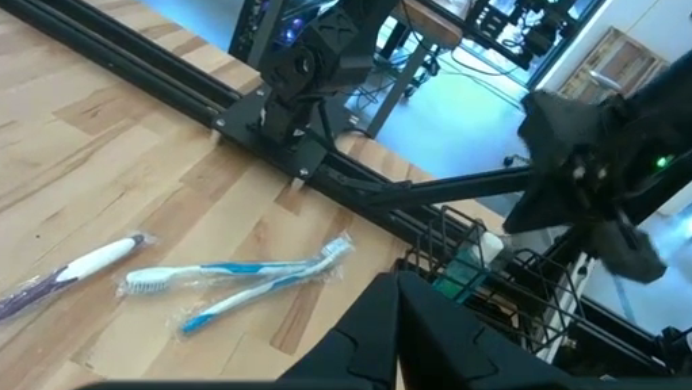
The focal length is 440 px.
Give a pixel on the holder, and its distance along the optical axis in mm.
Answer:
(473, 256), 408 mm

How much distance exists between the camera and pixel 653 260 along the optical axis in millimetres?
298

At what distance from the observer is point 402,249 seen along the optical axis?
1.687ft

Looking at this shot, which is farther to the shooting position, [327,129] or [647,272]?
[327,129]

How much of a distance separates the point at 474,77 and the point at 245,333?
4.06m

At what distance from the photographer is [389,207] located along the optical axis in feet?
1.69

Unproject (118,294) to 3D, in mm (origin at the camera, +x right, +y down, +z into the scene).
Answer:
(-167, 73, 322)

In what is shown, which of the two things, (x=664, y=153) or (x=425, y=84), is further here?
(x=425, y=84)

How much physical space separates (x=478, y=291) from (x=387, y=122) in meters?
2.28

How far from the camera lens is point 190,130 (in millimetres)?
500

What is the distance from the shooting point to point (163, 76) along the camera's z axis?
532mm

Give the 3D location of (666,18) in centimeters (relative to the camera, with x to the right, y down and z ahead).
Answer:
(267.9, -147.5, 360.0)

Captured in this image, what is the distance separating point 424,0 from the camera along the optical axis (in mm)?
1652

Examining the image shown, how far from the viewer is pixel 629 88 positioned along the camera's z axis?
12.724 ft

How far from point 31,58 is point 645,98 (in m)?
0.57

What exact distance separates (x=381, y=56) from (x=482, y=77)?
1.54 meters

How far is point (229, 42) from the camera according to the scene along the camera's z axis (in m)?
2.60

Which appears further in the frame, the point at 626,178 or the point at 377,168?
the point at 377,168
